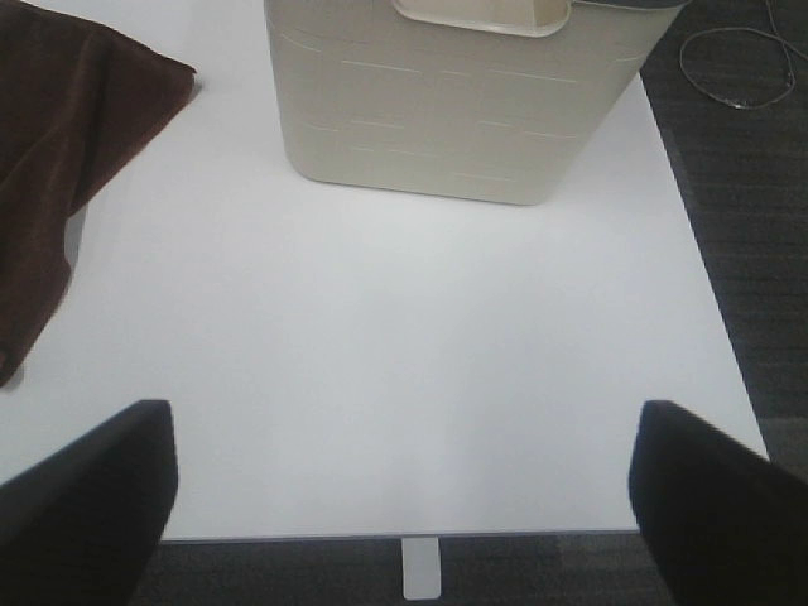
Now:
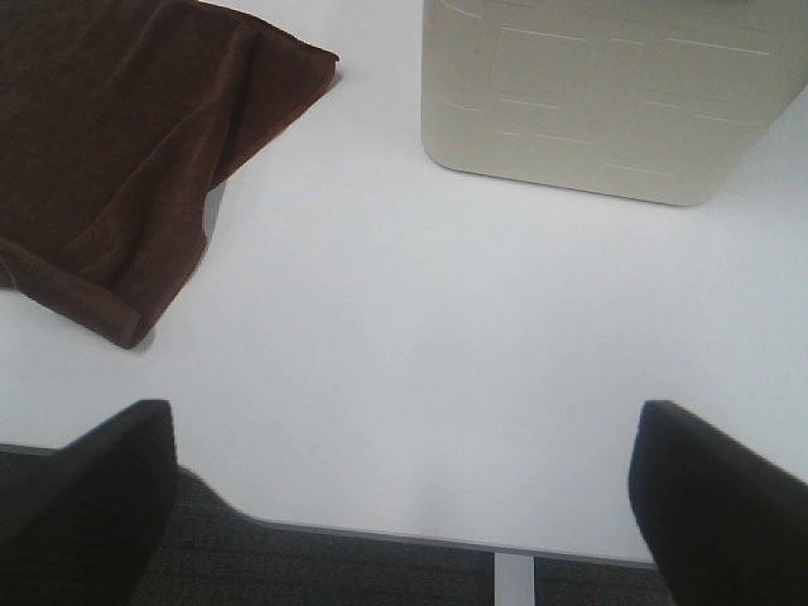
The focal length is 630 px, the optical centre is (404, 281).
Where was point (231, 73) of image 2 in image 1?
[83, 91]
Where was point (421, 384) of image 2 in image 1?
[297, 393]
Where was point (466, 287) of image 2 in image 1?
[336, 295]
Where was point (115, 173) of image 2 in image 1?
out of view
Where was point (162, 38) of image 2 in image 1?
[4, 55]
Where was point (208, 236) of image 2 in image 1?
[72, 265]
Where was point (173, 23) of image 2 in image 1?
[16, 38]
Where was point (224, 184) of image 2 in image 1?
[84, 209]
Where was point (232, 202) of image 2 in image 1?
[96, 227]
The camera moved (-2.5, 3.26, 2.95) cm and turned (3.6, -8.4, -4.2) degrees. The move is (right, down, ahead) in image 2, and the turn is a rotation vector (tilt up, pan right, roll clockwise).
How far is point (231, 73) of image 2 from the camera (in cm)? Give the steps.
Same point in image 1: (83, 91)
Lens distortion: small
Corrected for the turn = (83, 91) rotated by (-3.6, 8.4, 4.2) degrees = (208, 125)
Shift in y = 125 - 73 = 52 px
Pixels from centre = 125 - 281 = -156 px
Depth = (focal length × move down - pixels from centre × move ahead) / shift = (630 × 3.26 - (-156) × 2.95) / 52 = (2053.8 - (-460.2)) / 52 = 2514 / 52 = 48.3 cm
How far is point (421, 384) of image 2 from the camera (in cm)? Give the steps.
Same point in image 1: (297, 393)
Lens distortion: small
Corrected for the turn = (297, 393) rotated by (-3.6, 8.4, 4.2) degrees = (380, 428)
Shift in y = 428 - 384 = 44 px
Pixels from centre = 428 - 281 = 147 px
Depth = (focal length × move down - pixels from centre × move ahead) / shift = (630 × 3.26 - 147 × 2.95) / 44 = (2053.8 - 433.65) / 44 = 1620.15 / 44 = 36.8 cm
